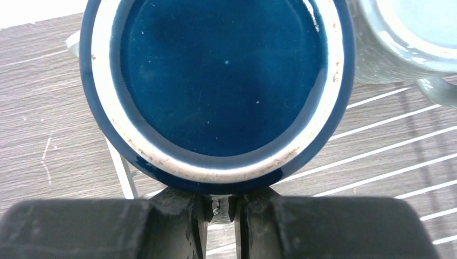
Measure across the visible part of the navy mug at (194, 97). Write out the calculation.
True size: about 8.8 cm
Edge pixels: (87, 97), (348, 97)
Apparent size = 348 - 87 = 261 px
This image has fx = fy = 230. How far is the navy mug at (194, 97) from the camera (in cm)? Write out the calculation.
Distance = focal length * true size / apparent size = 230 * 8.8 / 261 = 7.8 cm
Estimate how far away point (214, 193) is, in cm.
8.2
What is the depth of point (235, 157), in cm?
8.1
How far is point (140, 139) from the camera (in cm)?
7.8
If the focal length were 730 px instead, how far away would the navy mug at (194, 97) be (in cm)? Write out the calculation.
Distance = focal length * true size / apparent size = 730 * 8.8 / 261 = 24.6 cm
